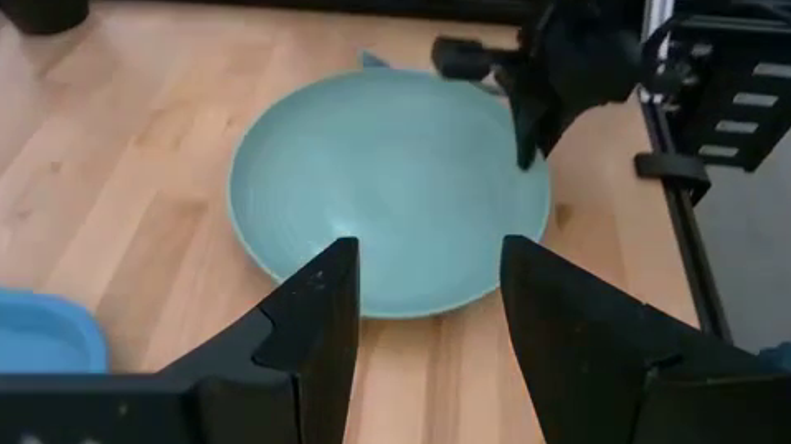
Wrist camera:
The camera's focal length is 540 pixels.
<question>How far are the tips of the gripper jaws from the plate at x=374, y=160? Use cm. A rough figure will do.</question>
<answer>35 centimetres.</answer>
